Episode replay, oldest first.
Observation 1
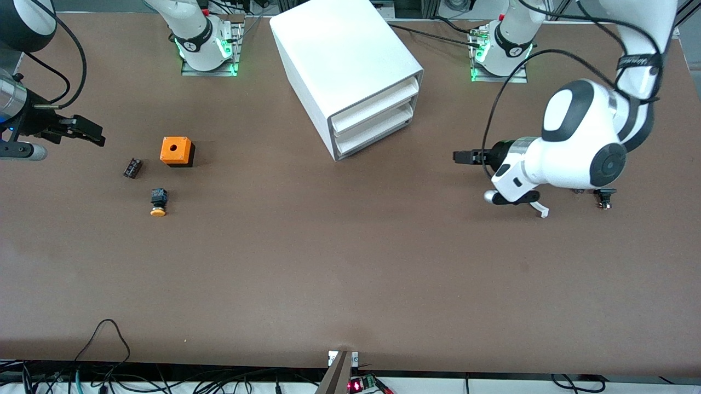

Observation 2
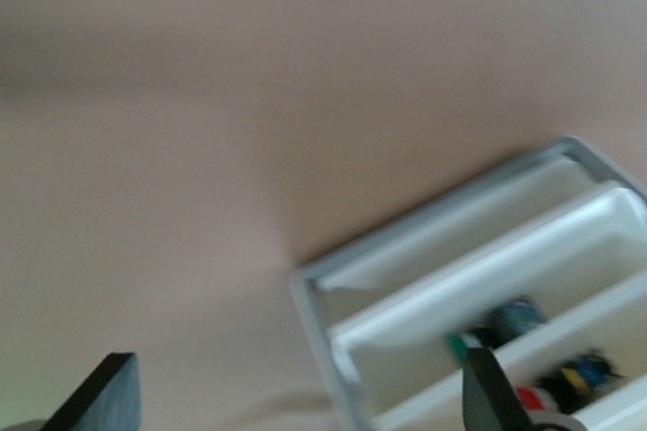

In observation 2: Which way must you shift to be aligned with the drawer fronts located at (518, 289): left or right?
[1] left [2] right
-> [2] right
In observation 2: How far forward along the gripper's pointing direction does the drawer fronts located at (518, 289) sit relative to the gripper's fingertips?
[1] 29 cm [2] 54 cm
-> [1] 29 cm
